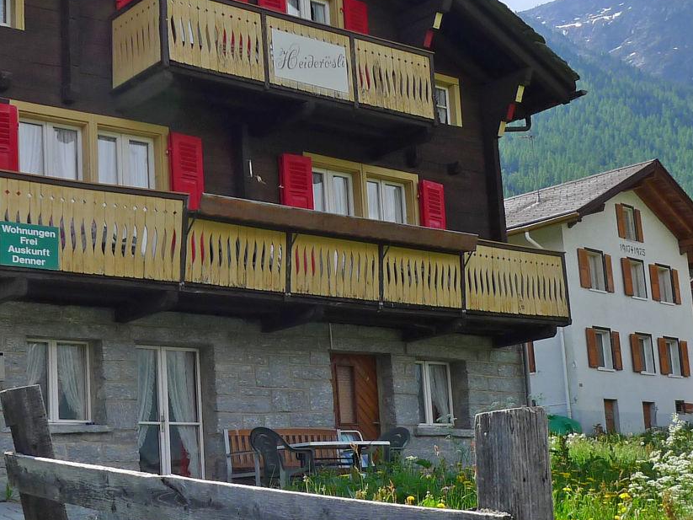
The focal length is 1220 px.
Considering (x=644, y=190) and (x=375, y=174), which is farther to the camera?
(x=644, y=190)

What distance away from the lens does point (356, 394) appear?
1892 cm

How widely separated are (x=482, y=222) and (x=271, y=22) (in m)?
6.21

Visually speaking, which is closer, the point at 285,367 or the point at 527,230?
the point at 285,367

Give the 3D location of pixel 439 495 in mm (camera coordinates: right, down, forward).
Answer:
(878, 2235, 11567)

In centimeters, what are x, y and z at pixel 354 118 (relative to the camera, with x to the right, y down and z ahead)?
(11, -212, 1846)

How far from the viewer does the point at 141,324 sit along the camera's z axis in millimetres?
15929

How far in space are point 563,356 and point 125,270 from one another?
1919 centimetres

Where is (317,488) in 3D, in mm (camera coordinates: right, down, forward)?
(-320, 2450, 13000)

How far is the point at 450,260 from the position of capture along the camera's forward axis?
61.8 ft

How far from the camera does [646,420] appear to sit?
34.2 m

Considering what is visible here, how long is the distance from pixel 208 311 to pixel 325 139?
403 cm

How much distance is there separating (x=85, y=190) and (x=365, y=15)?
784cm

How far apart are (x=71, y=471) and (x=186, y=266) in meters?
10.4

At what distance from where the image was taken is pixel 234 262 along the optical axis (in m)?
15.9

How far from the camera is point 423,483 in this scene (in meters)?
12.6

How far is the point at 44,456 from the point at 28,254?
8.60 m

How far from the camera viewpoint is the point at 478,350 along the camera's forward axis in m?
20.5

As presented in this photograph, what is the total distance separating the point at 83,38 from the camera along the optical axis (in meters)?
16.7

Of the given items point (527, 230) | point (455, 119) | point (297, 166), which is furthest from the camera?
point (527, 230)

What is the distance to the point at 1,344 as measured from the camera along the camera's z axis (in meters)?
14.6

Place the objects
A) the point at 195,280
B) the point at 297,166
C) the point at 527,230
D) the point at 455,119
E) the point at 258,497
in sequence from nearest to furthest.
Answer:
the point at 258,497 < the point at 195,280 < the point at 297,166 < the point at 455,119 < the point at 527,230

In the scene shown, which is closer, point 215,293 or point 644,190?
point 215,293
